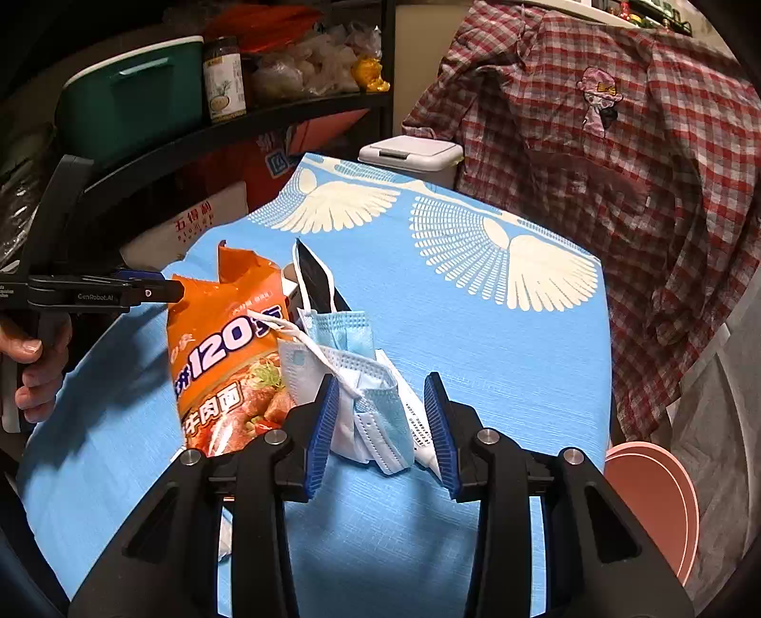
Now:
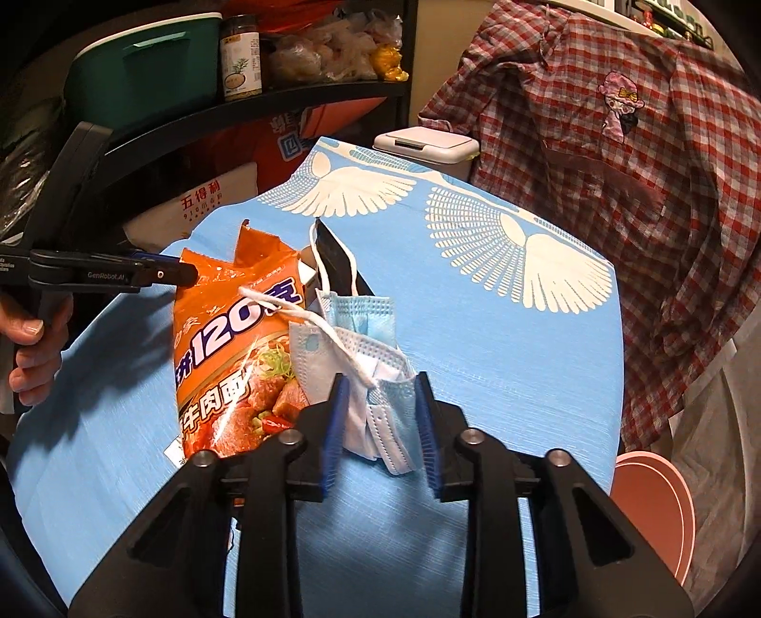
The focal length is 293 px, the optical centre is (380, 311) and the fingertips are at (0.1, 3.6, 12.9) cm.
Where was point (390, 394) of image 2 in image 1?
[376, 400]
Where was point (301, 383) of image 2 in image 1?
[291, 393]
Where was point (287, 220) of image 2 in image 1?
[277, 237]
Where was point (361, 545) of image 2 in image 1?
[357, 541]
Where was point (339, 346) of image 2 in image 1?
[323, 362]
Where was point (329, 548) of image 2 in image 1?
[326, 545]
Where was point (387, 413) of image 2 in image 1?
[375, 419]
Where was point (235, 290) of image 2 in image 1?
[225, 308]
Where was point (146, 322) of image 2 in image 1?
[144, 341]
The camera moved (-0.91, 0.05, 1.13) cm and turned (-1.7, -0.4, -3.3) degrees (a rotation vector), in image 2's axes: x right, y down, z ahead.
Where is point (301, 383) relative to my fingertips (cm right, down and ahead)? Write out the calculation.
Match in image 1: (291, 393)
Lens distortion: too large to triangulate
Estimated depth ≈ 13.3 cm
Right of the camera ≈ -3.8 cm
Down from the camera ≈ 3.4 cm
From the fingertips = (right, down, depth) - fingertips = (-3.8, 3.4, 13.3) - (0.1, 3.6, 12.9) = (-3.9, -0.2, 0.4) cm
Is that point where the fingertips would close? maybe
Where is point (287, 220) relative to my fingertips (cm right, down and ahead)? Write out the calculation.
Match in image 1: (277, 237)
Lens distortion: small
With the camera's turn undone = (277, 237) rotated by (1.7, 0.4, 3.3) degrees = (283, 222)
Parallax in x = 283 - 287 = -4 px, too small to triangulate
Estimated depth ≈ 32.1 cm
Right of the camera ≈ -10.9 cm
Down from the camera ≈ -10.8 cm
From the fingertips = (right, down, depth) - fingertips = (-10.9, -10.8, 32.1) - (0.1, 3.6, 12.9) = (-11.0, -14.4, 19.2) cm
Is that point where the fingertips would close? no
